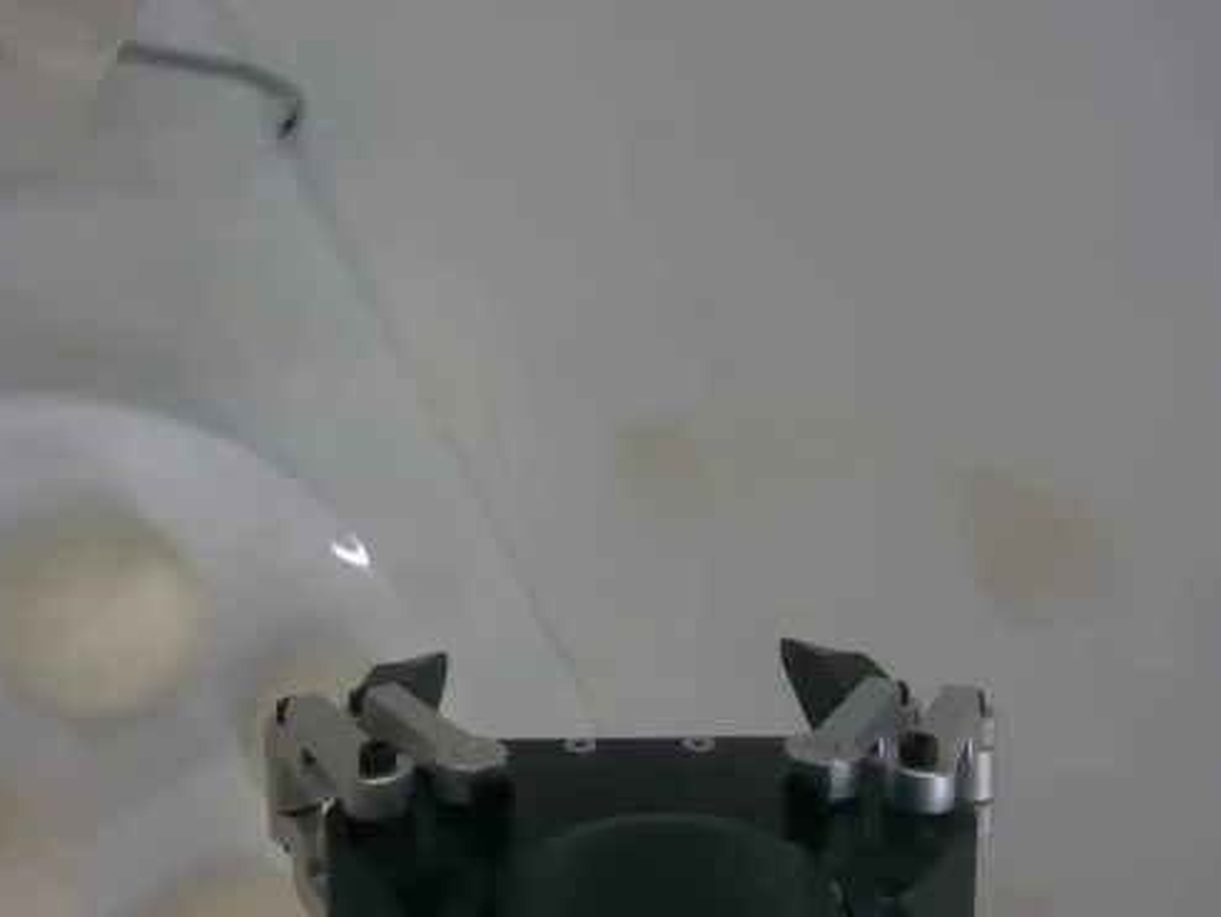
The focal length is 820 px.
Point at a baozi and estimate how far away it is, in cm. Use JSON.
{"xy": [90, 611], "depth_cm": 34.3}
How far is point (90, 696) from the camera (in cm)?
32.4
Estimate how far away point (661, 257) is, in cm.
56.0
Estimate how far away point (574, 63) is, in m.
0.562
